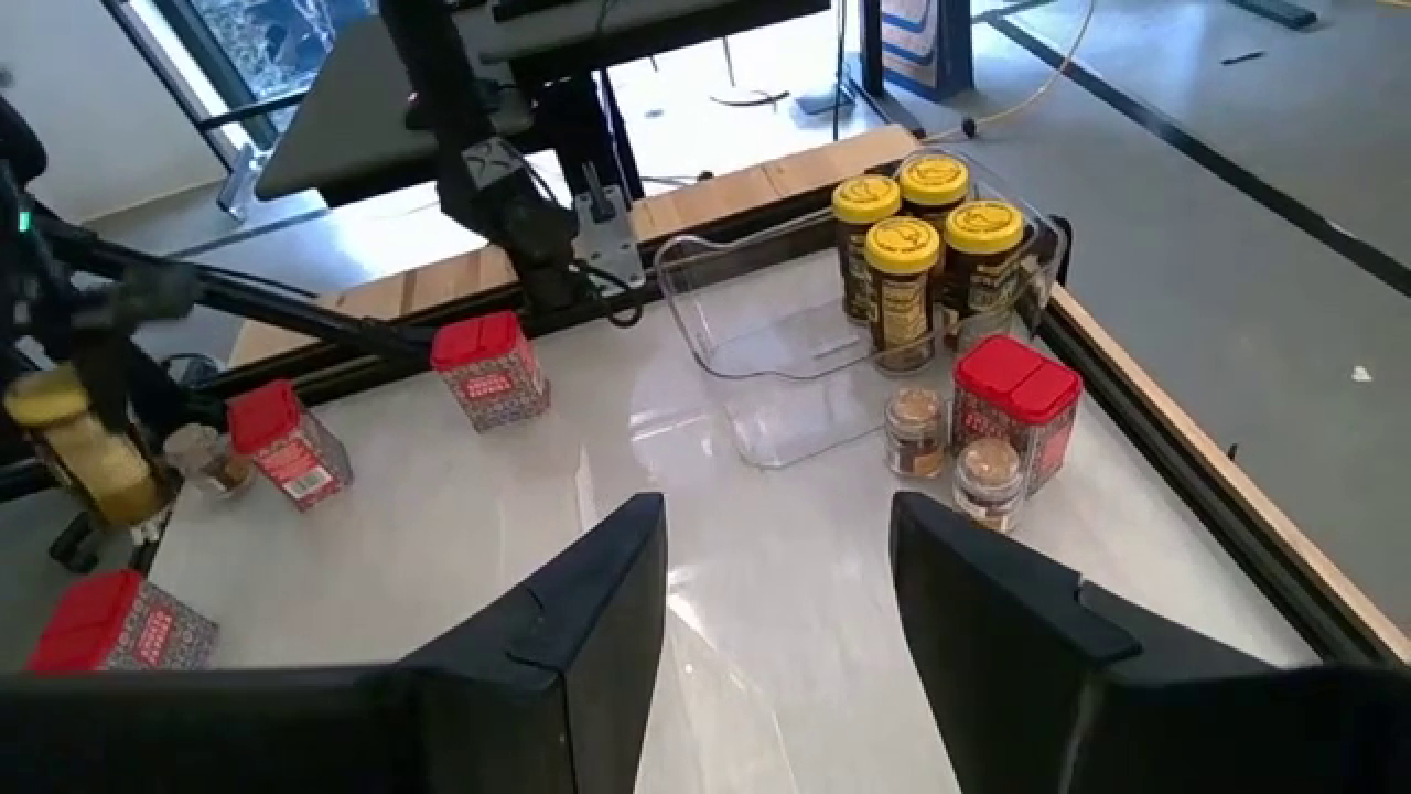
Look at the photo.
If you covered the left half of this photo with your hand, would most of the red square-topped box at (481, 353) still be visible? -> no
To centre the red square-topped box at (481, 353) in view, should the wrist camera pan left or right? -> left
